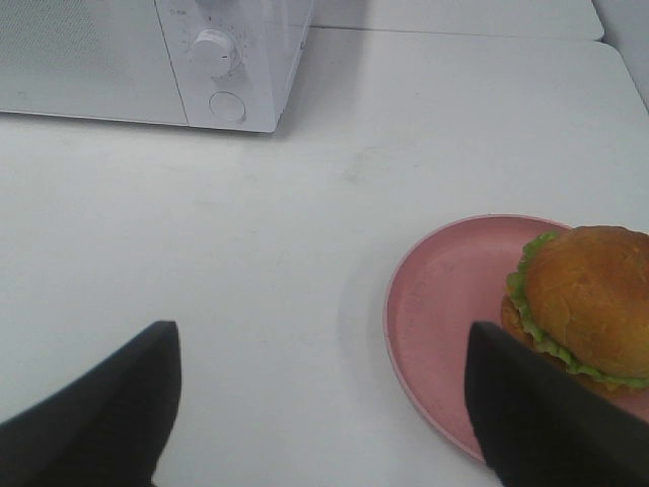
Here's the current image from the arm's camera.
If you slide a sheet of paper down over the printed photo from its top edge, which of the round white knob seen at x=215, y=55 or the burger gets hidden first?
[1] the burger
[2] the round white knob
2
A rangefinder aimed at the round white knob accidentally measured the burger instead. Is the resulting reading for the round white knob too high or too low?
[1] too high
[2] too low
2
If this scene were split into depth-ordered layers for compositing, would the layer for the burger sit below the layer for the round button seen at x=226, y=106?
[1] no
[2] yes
1
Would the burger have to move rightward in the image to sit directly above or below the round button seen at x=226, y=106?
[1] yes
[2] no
2
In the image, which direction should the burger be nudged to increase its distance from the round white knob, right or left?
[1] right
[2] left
1
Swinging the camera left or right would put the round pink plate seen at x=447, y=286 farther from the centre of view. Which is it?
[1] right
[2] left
2
